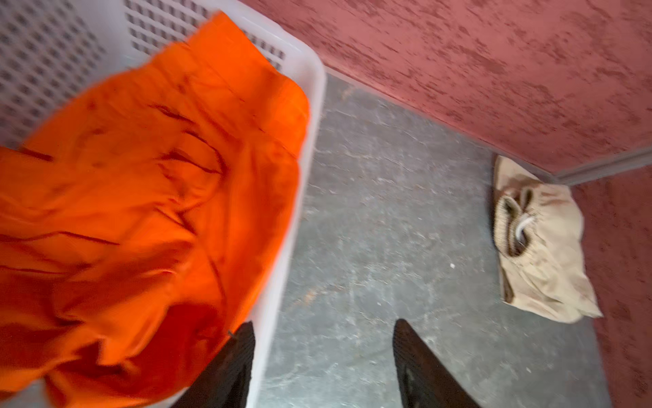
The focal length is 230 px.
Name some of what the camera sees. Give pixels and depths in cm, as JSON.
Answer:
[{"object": "orange shorts", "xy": [159, 194], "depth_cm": 21.7}]

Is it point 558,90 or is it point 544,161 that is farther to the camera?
point 544,161

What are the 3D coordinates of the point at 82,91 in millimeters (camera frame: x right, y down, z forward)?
(-255, -110, 242)

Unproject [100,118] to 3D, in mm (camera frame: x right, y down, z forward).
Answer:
(-217, -76, 222)

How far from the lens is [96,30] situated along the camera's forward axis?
0.241 m

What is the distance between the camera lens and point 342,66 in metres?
0.429

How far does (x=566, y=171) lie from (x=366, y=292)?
0.759 metres

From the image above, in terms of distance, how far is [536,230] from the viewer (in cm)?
46.6

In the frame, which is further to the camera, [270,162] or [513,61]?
[513,61]

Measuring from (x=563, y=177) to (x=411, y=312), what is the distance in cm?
70.1

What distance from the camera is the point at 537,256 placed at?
1.485ft

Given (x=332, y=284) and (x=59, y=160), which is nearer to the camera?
(x=59, y=160)

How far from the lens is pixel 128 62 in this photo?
0.275 metres

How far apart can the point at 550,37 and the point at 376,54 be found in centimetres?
25.5

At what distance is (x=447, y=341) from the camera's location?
36.4 cm

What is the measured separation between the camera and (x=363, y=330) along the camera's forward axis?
31.4 centimetres

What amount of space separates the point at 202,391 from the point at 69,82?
0.320 m

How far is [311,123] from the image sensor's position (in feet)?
0.764
